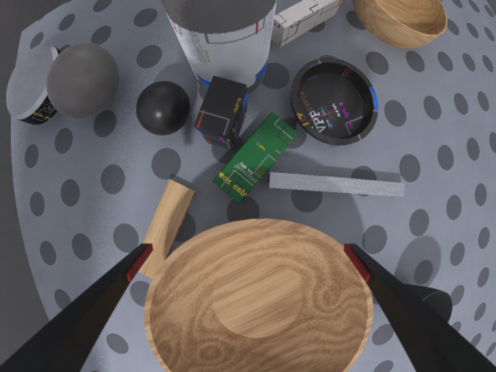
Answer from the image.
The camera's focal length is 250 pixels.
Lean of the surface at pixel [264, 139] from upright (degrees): 90
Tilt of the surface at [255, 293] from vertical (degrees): 90
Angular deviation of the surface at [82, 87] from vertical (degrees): 39
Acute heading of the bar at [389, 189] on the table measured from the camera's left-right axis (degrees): 4
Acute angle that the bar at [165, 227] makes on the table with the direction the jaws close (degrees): 65
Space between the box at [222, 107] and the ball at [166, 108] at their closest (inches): 0.7
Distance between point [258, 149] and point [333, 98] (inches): 3.2
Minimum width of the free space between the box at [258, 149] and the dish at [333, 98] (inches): 0.3
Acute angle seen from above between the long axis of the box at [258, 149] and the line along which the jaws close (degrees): 50
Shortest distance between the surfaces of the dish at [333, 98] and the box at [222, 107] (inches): 1.4
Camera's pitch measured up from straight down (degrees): 1
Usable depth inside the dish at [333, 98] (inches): 0.5
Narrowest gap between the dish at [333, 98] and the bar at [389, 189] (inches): 1.0
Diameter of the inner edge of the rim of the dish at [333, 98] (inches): 2.6
